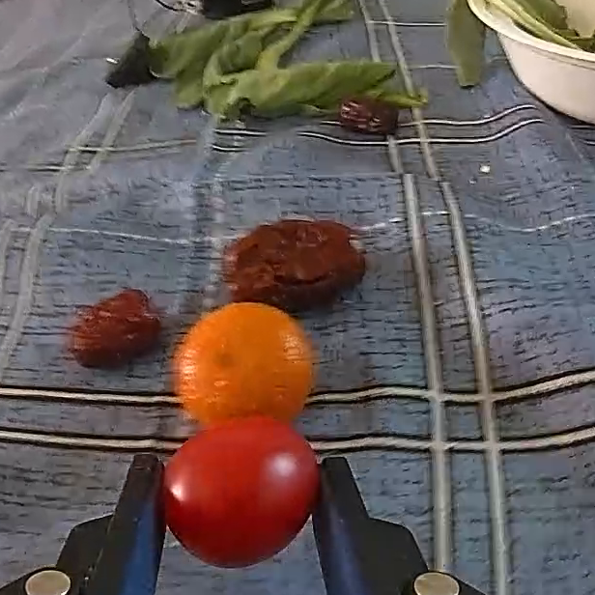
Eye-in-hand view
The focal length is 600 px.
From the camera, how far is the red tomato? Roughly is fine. Estimated at 106 mm.
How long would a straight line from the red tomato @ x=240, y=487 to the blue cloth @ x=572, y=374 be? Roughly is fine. Looks like 106 mm.
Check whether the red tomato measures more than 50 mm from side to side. no
